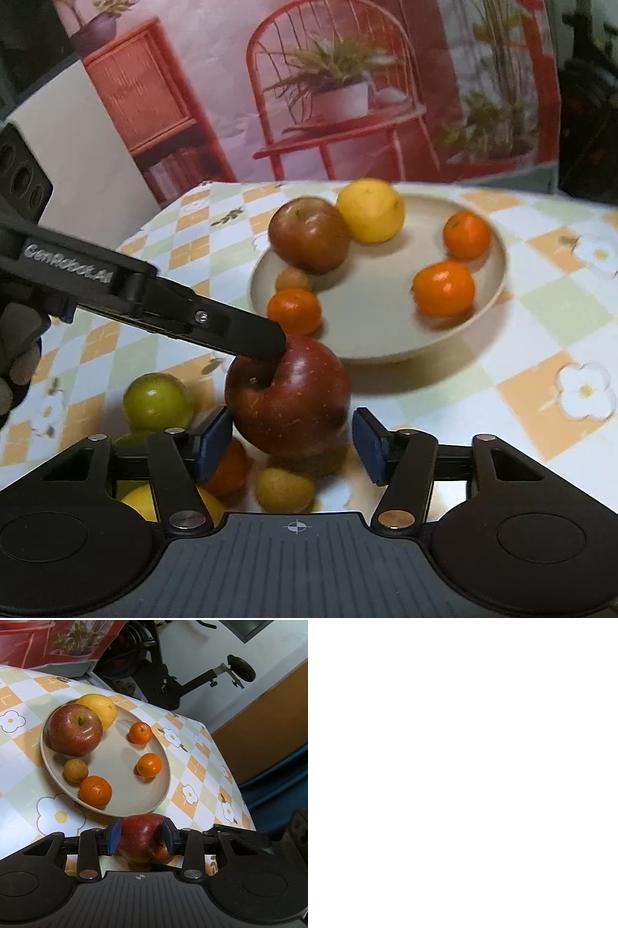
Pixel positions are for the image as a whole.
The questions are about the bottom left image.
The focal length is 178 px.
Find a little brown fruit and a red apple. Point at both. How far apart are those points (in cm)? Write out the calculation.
Little brown fruit: pixel (75, 769), depth ≈ 18.3 cm
Red apple: pixel (138, 833), depth ≈ 14.6 cm
Offset in the image plane ≈ 8.8 cm
Depth offset = 18.3 - 14.6 = 3.7 cm
Distance = sqrt(offset in the image plane^2 + depth offset^2) = sqrt(8.8^2 + 3.7^2) = 9.5 cm
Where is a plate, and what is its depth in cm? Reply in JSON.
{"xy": [163, 793], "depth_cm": 24.7}
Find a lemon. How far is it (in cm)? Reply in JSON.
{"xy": [100, 707], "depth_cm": 21.3}
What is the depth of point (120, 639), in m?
0.93
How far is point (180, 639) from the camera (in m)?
1.01
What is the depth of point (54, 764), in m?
0.19
